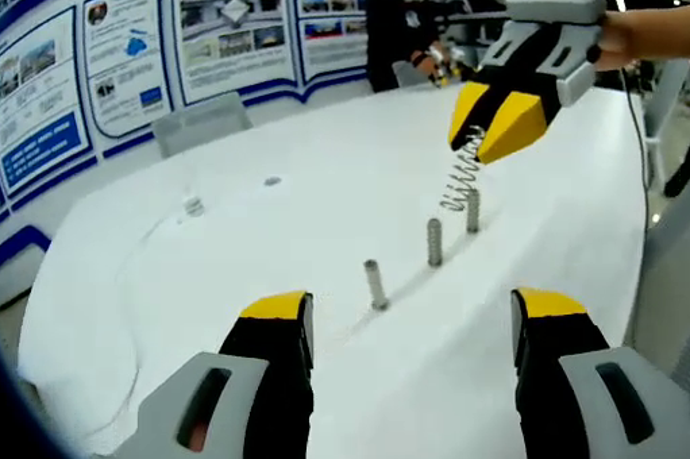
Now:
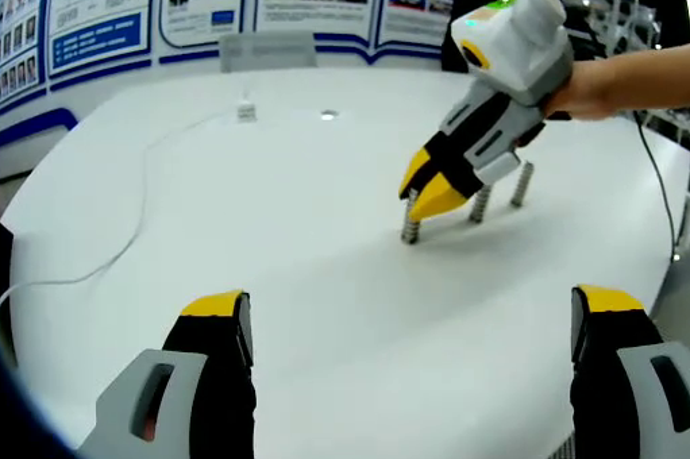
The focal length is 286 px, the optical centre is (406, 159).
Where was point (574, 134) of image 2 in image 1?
hidden
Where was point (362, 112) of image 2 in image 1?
[303, 171]
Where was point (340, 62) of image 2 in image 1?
[274, 111]
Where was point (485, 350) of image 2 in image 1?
[478, 391]
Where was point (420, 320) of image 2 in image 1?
[411, 382]
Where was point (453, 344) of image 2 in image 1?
[447, 396]
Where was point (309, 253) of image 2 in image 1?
hidden
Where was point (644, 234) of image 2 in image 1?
[613, 210]
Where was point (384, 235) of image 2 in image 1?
[354, 308]
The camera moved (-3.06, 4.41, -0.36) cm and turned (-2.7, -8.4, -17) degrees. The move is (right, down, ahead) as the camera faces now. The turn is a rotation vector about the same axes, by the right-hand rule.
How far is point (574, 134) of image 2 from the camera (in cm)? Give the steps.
Same point in image 1: hidden, so can't triangulate
Depth ≈ 72.1 cm
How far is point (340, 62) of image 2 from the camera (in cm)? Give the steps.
Same point in image 1: (274, 111)
Lens distortion: too large to triangulate
Depth ≈ 222.7 cm
